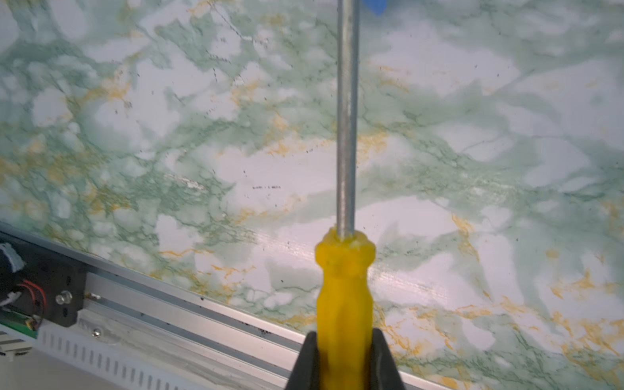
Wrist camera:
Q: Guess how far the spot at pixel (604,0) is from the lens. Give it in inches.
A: roughly 6.9 in
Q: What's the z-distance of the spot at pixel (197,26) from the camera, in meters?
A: roughly 0.254 m
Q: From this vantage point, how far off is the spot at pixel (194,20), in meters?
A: roughly 0.254 m
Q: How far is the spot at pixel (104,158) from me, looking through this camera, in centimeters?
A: roughly 29.2 cm
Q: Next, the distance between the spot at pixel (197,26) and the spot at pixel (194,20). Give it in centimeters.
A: roughly 0.6 cm
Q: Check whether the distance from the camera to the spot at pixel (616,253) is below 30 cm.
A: yes
